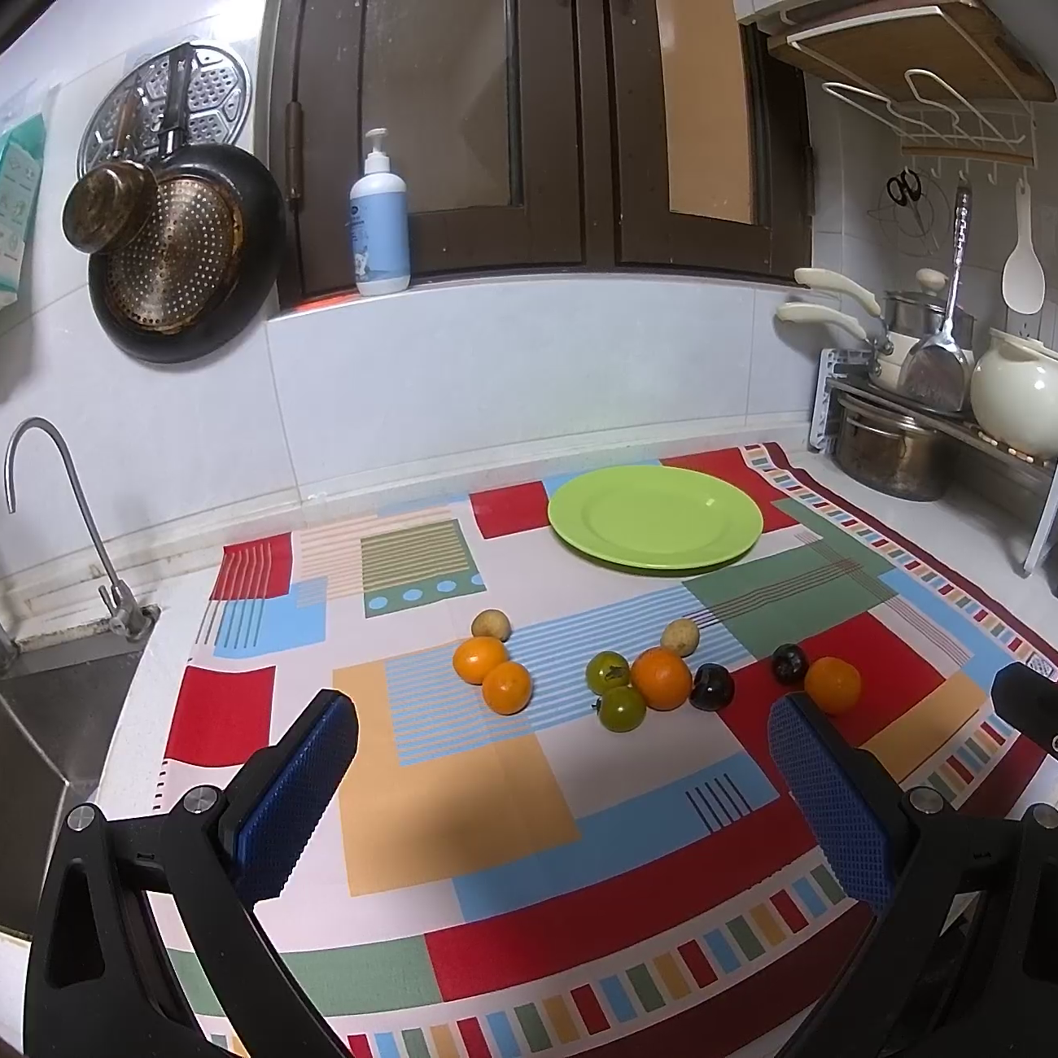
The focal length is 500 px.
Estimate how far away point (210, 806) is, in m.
0.060
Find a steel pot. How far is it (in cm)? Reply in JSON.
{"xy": [887, 453], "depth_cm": 54.2}
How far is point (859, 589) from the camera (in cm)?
39.8
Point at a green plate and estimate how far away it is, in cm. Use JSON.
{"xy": [630, 516], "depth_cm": 50.8}
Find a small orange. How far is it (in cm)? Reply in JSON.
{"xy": [661, 674], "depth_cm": 28.6}
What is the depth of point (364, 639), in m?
0.366
